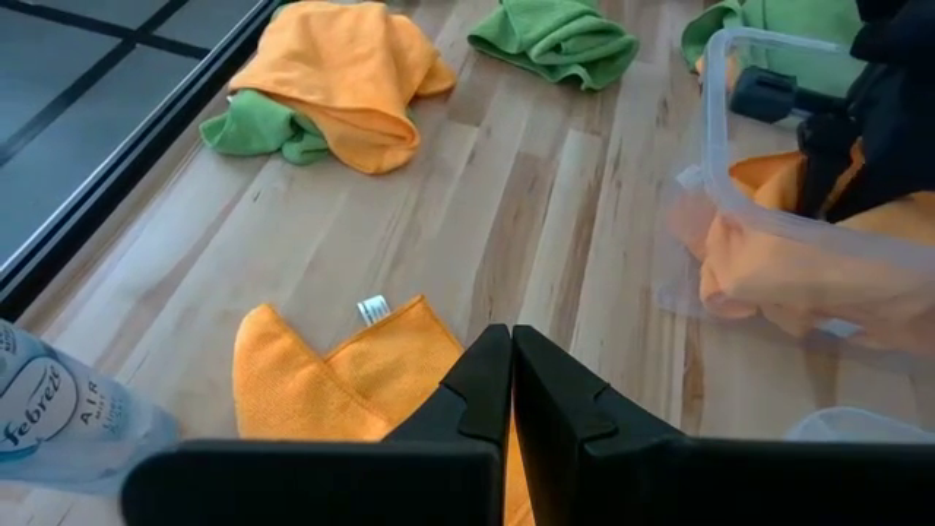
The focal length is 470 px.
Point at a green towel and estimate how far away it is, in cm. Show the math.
Pixel: (260, 129)
Edge pixels: (213, 118), (320, 134)
Size in pixels = √((320 - 213)² + (134 - 118)²) = 108 px
Physical size ≈ 10.6 cm
Depth = focal length × physical size / size in pixels = 470 × 10.6 / 108 = 46.1 cm
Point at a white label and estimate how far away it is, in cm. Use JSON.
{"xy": [374, 309], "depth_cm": 37.3}
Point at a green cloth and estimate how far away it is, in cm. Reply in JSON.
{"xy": [552, 37], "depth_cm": 50.3}
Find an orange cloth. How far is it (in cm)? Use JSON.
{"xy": [345, 60], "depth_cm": 46.8}
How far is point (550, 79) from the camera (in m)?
0.529
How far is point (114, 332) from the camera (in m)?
0.354
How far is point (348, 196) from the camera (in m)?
0.433
